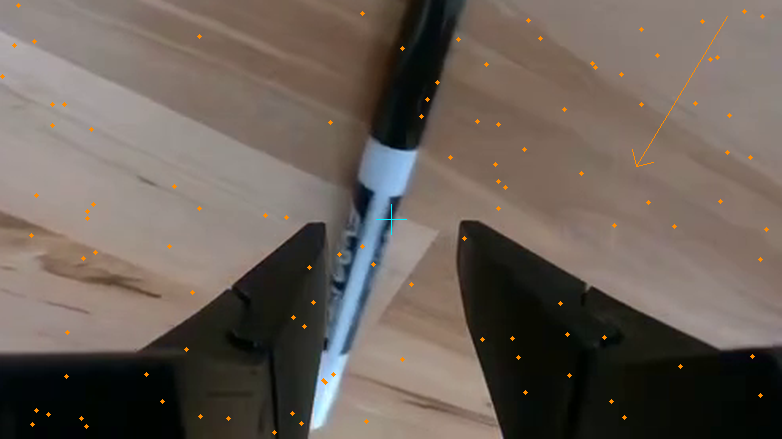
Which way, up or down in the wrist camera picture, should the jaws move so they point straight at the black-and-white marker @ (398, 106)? up
